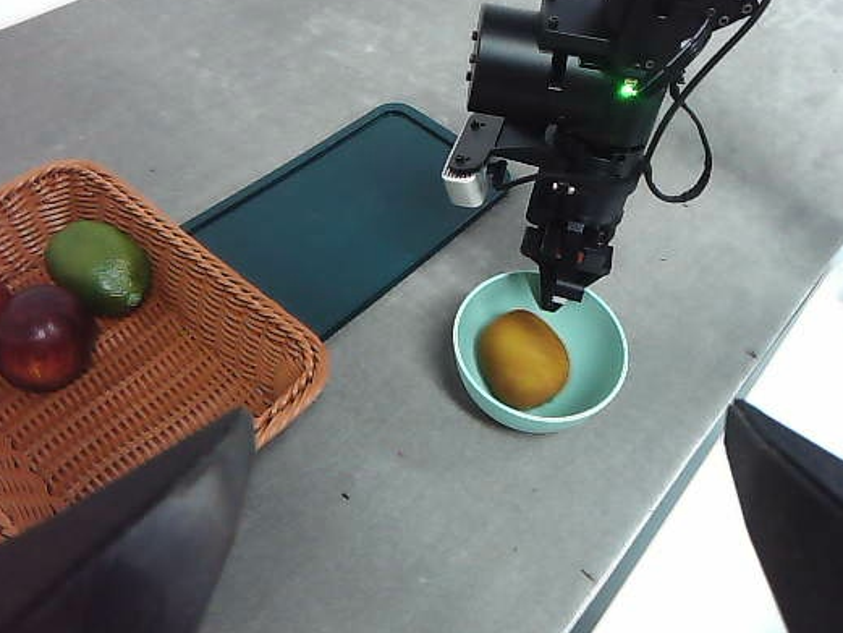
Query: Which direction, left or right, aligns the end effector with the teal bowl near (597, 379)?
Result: Right.
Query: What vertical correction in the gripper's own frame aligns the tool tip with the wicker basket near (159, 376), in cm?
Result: The gripper's vertical error to the wicker basket near (159, 376), expressed in its own frame, is 18.8 centimeters down.
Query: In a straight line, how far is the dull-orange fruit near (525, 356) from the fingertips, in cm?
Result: approx 38.2 centimeters
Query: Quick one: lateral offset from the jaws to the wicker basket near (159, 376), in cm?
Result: For the wicker basket near (159, 376): 23.0 centimeters left.
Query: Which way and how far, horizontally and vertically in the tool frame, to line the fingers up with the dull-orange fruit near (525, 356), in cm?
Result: It's 2.1 centimeters right and 17.4 centimeters down in the gripper's frame.
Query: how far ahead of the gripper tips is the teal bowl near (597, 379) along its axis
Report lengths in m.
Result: 0.340 meters forward.
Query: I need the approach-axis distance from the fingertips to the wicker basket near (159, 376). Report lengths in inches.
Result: 13.3 inches or so.
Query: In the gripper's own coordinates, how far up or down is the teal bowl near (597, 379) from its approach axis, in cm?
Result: The gripper's vertical error to the teal bowl near (597, 379), expressed in its own frame, is 19.2 centimeters down.
